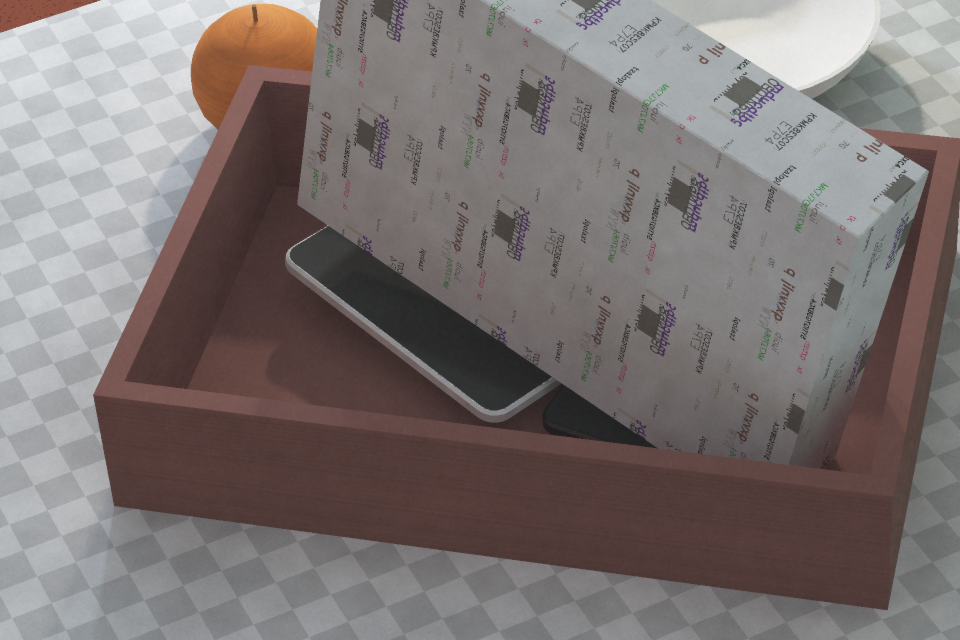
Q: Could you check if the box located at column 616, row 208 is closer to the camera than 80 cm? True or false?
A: false
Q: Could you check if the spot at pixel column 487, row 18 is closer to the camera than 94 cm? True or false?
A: false
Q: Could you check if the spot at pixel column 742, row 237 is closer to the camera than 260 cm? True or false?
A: true
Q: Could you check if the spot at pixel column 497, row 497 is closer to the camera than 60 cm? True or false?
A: false
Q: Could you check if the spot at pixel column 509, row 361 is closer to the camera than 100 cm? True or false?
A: false
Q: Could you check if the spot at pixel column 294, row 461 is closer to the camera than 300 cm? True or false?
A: true
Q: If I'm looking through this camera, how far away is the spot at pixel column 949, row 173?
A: ~158 cm
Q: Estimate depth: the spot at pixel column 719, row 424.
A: ~149 cm
